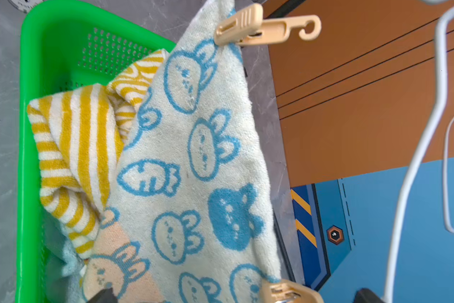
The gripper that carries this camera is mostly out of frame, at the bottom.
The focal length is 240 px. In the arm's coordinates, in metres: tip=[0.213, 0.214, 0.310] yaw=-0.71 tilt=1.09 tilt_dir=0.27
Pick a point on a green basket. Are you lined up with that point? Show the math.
Green basket: pixel (28, 141)
Going straight down, the gripper lands at: (60, 276)
Offset right in the image ≈ -0.065 m
Offset up in the image ≈ 0.108 m
Image right, in the arm's axes = (cos(yaw), sin(yaw)) = (cos(-0.71), sin(-0.71)) = (0.758, -0.652)
Image up, in the arm's axes = (-sin(yaw), cos(yaw)) = (0.652, 0.758)
Move = offset right × image right + offset up × image up = -0.065 × (0.758, -0.652) + 0.108 × (0.652, 0.758) = (0.021, 0.124) m
Target = tip + move = (0.213, 0.214) + (0.021, 0.124) = (0.234, 0.338) m
Distance to move = √(0.021² + 0.124²) = 0.126 m
Lined up (within 0.02 m)? 0.126 ≥ 0.02, so no
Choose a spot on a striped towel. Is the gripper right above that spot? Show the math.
Striped towel: pixel (76, 148)
Going straight down, the gripper lands at: (60, 276)
Offset right in the image ≈ -0.032 m, after correcting for the viewing angle (in raw pixels, the point is right of the landing spot)
Offset up in the image ≈ 0.105 m
Image right, in the arm's axes = (cos(yaw), sin(yaw)) = (cos(-0.71), sin(-0.71)) = (0.758, -0.652)
Image up, in the arm's axes = (-sin(yaw), cos(yaw)) = (0.652, 0.758)
Move = offset right × image right + offset up × image up = -0.032 × (0.758, -0.652) + 0.105 × (0.652, 0.758) = (0.044, 0.100) m
Target = tip + move = (0.213, 0.214) + (0.044, 0.100) = (0.257, 0.314) m
Distance to move = √(0.044² + 0.100²) = 0.109 m
Lined up (within 0.02 m)? 0.109 ≥ 0.02, so no
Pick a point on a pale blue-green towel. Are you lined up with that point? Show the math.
Pale blue-green towel: pixel (67, 252)
Going straight down, the gripper lands at: (60, 276)
Offset right in the image ≈ 0.000 m
Offset up in the image ≈ 0.024 m
Image right, in the arm's axes = (cos(yaw), sin(yaw)) = (cos(-0.71), sin(-0.71)) = (0.758, -0.652)
Image up, in the arm's axes = (-sin(yaw), cos(yaw)) = (0.652, 0.758)
Move = offset right × image right + offset up × image up = 0.000 × (0.758, -0.652) + 0.024 × (0.652, 0.758) = (0.016, 0.018) m
Target = tip + move = (0.213, 0.214) + (0.016, 0.018) = (0.229, 0.232) m
Distance to move = √(0.016² + 0.018²) = 0.024 m
Lined up (within 0.02 m)? 0.024 ≥ 0.02, so no
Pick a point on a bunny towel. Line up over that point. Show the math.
Bunny towel: pixel (196, 178)
Going straight down, the gripper lands at: (60, 276)
Offset right in the image ≈ 0.042 m
Offset up in the image ≈ 0.078 m
Image right, in the arm's axes = (cos(yaw), sin(yaw)) = (cos(-0.71), sin(-0.71)) = (0.758, -0.652)
Image up, in the arm's axes = (-sin(yaw), cos(yaw)) = (0.652, 0.758)
Move = offset right × image right + offset up × image up = 0.042 × (0.758, -0.652) + 0.078 × (0.652, 0.758) = (0.083, 0.032) m
Target = tip + move = (0.213, 0.214) + (0.083, 0.032) = (0.296, 0.246) m
Distance to move = √(0.083² + 0.032²) = 0.089 m
Lined up before the move (within 0.02 m)? 0.089 ≥ 0.02, so no
